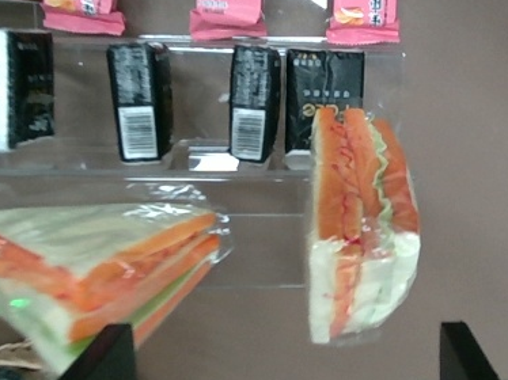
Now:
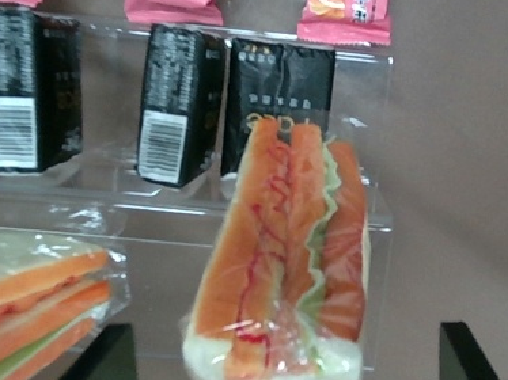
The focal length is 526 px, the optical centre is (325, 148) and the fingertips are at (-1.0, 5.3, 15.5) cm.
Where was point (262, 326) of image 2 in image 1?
[357, 233]
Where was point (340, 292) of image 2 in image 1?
[401, 210]
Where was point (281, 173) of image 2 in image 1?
[344, 143]
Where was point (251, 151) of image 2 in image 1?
[321, 131]
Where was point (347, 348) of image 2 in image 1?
[412, 238]
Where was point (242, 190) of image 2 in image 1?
[322, 156]
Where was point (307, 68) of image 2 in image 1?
[345, 67]
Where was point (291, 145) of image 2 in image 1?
[345, 124]
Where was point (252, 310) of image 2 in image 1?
[350, 224]
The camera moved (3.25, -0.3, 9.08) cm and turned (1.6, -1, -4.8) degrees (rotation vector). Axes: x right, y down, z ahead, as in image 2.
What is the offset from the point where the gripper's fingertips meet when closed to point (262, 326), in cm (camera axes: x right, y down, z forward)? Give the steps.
Match in image 1: (357, 233)
Lens distortion: small
With the camera's turn undone = (357, 233) rotated by (-1.6, 1, 4.8) degrees = (359, 251)
Parallax in x = 359 − 262 = 97 px
Pixels from centre = 359 − 325 = 34 px
Depth = (focal length × move right − pixels from centre × move ahead) / parallax = (526 × 3.25 − 34 × 9.08) / 97 = (1709.5 − 308.72) / 97 = 1400.78 / 97 = 14.4 cm
Right of the camera = (x − centre x) × depth / focal length = (262 − 325) × 14.4 / 526 = -1.7 cm
Down from the camera = (y − centre y) × depth / focal length = (326 − 148) × 14.4 / 526 = 4.9 cm
Offset = (right, down, depth) − fingertips = (-1.7, 4.9, 14.4) − (-1.0, 5.3, 15.5) = (-0.7, -0.4, -1.1) cm
Between the fingers? yes
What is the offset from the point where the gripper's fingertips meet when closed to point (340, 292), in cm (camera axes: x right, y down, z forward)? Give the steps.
Match in image 1: (401, 210)
Lens distortion: small
With the camera's turn undone = (401, 210) rotated by (-1.6, 1, 4.8) degrees = (405, 232)
Parallax in x = 405 − 340 = 65 px
Pixels from centre = 405 − 325 = 80 px
Depth = (focal length × move right − pixels from centre × move ahead) / parallax = (526 × 3.25 − 80 × 9.08) / 65 = (1709.5 − 726.4) / 65 = 983.1 / 65 = 15.1 cm
Right of the camera = (x − centre x) × depth / focal length = (340 − 325) × 15.1 / 526 = 0.4 cm
Down from the camera = (y − centre y) × depth / focal length = (292 − 148) × 15.1 / 526 = 4.1 cm
Offset = (right, down, depth) − fingertips = (0.4, 4.1, 15.1) − (-1.0, 5.3, 15.5) = (1.4, -1.2, -0.4) cm
Between the fingers? maybe
